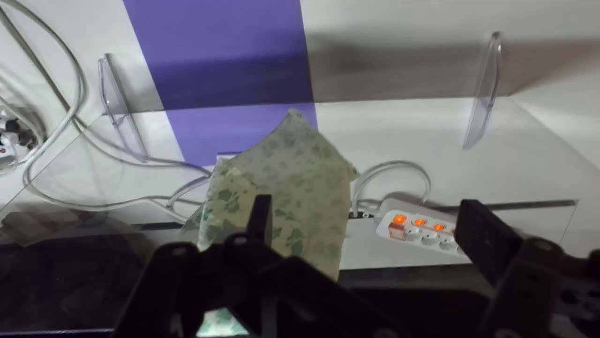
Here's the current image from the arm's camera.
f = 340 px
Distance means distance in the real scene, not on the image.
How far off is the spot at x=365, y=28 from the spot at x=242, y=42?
The distance is about 19.3 centimetres.
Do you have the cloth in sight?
yes
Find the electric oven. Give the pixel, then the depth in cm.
I can't see the electric oven here.
